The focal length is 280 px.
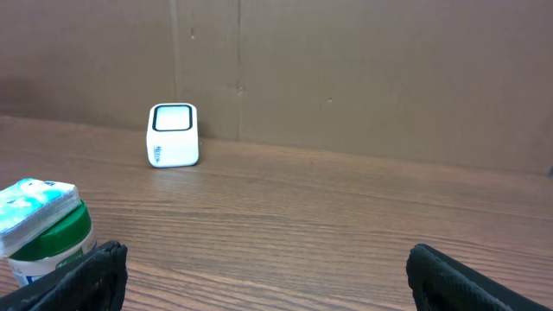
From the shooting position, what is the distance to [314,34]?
0.536 metres

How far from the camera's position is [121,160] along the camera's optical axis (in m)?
0.539

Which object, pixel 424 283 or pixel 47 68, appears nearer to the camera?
pixel 424 283

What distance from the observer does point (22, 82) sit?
69.5cm

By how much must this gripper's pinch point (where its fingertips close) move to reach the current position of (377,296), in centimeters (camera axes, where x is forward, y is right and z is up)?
(19.8, 10.9, -11.5)

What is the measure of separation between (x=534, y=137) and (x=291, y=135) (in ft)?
1.577

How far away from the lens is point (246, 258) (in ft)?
1.088

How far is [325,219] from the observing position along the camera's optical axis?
1.331 feet

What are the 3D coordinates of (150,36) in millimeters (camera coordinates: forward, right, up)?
(590, -261, 249)

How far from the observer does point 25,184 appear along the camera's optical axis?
25.6cm

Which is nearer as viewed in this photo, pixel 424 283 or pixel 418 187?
pixel 424 283

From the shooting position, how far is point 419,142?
58.8cm

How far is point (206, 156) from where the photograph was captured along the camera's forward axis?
0.570 metres

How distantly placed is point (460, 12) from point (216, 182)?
1.691 feet

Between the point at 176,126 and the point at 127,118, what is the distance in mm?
241

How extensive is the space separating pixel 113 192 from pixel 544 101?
0.777 metres

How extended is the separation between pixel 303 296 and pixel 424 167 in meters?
0.426

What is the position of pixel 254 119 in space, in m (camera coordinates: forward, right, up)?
(0.628, -0.043, 0.078)

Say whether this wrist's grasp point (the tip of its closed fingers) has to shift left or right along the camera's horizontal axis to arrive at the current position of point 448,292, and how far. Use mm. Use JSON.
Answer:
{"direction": "right", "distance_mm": 46}

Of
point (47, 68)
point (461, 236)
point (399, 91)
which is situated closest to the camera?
point (461, 236)

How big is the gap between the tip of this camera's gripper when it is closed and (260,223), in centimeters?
30.4

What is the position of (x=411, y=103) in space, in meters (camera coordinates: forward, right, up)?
(0.558, 0.275, 0.102)

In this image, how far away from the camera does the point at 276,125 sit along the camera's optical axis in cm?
62.5

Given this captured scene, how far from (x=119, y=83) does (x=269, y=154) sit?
38.9 cm

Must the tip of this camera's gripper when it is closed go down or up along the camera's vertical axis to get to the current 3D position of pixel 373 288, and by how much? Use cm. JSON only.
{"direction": "down", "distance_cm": 11.1}

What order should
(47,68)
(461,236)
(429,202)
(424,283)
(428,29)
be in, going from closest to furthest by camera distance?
(424,283) < (461,236) < (429,202) < (428,29) < (47,68)

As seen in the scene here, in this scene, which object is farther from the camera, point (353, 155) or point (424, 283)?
point (353, 155)
